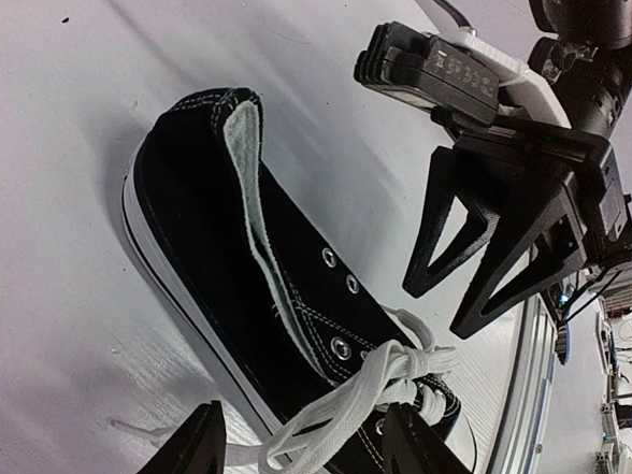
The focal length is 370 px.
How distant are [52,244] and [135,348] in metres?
0.05

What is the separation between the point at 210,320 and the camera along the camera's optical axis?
12.7 centimetres

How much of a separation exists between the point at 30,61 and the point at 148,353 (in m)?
0.15

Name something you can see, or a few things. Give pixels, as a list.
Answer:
- loose white lace (345, 403)

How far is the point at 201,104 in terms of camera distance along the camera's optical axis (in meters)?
0.11

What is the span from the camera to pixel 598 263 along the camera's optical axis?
1.271 feet

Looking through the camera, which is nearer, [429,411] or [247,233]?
[247,233]

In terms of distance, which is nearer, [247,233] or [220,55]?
[247,233]

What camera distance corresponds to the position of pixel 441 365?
15.1 cm

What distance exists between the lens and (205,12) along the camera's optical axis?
200 millimetres

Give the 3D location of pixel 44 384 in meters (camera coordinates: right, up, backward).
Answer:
(-0.100, -0.055, -0.102)

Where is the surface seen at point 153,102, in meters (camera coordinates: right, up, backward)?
(-0.082, 0.067, -0.163)

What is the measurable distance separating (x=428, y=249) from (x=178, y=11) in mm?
206

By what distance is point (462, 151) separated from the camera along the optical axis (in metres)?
0.17

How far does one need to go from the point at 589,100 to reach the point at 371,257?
0.528 ft

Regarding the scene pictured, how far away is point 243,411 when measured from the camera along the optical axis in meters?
0.15

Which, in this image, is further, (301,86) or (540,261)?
(301,86)

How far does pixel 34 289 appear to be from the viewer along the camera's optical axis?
109mm
